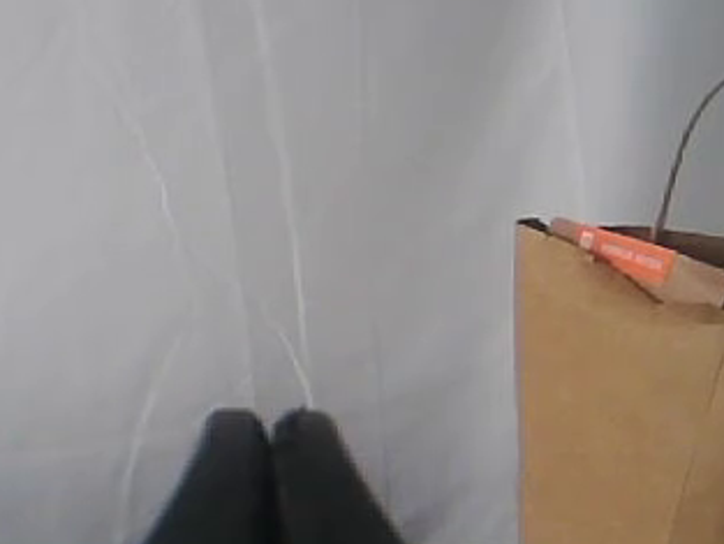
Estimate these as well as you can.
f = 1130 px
<question>Find the distance between point (473, 241) and the camera.
A: 847 millimeters B: 1387 millimeters</question>
<answer>A</answer>
<question>How far into the scene is point (130, 452), counting from the camera?
A: 829 millimeters B: 577 millimeters C: 280 millimeters D: 402 millimeters</question>
<answer>A</answer>
<question>What depth would a depth sensor at the camera report for point (341, 140)?
A: 811 millimeters B: 1414 millimeters</question>
<answer>A</answer>
<question>How far away does point (570, 211) sit from the point where this was shot?
A: 1556 millimeters B: 854 millimeters</question>
<answer>B</answer>
<question>Range to point (510, 42)?
A: 810 millimeters B: 389 millimeters</question>
<answer>A</answer>
<question>Tell me how far into the scene point (144, 21) sits, measured from the camera.
A: 760 millimeters B: 404 millimeters</question>
<answer>A</answer>
<question>Depth to point (436, 146), please.
A: 462 millimeters B: 824 millimeters</question>
<answer>B</answer>
